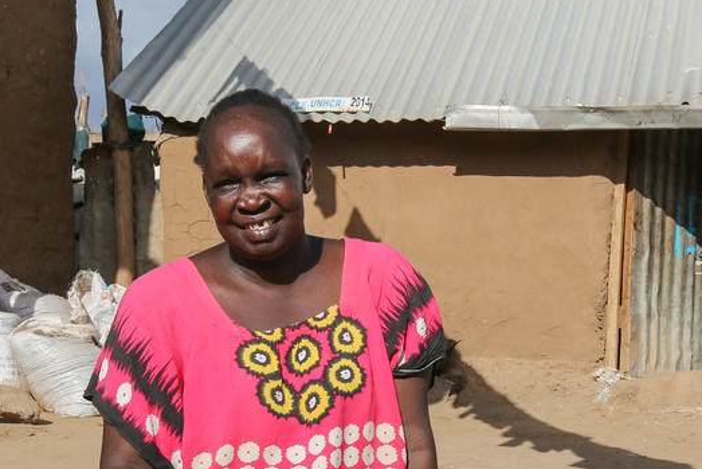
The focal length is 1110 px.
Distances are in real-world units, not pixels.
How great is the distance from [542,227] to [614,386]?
3.93 ft

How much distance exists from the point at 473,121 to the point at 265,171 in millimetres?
5203

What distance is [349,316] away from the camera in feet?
8.76

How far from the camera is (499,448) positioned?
6.17m

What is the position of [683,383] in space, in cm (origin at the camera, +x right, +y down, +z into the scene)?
(225, 100, 731)

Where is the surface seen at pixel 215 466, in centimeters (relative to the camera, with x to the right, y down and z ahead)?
(-30, 53, 252)

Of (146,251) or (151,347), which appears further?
(146,251)

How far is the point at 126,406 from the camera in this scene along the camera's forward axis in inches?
98.5

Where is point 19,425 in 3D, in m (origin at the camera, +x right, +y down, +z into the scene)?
(-1.94, 1.13, 6.70)

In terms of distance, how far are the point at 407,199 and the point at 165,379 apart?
5.59m

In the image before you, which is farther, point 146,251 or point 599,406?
point 146,251

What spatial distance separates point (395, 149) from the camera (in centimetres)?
812

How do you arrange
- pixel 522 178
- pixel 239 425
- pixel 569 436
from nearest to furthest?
1. pixel 239 425
2. pixel 569 436
3. pixel 522 178

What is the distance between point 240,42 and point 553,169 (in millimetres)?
3044

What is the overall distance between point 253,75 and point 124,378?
6.67 metres

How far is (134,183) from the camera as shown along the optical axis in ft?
29.9

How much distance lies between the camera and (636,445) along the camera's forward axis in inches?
243

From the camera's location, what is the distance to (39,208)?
8.71 m

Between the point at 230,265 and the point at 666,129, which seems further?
the point at 666,129

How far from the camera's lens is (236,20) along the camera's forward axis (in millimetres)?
9600

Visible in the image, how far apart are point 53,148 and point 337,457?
6.76 m

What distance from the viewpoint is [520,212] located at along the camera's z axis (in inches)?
304

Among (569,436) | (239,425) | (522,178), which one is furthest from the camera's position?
(522,178)
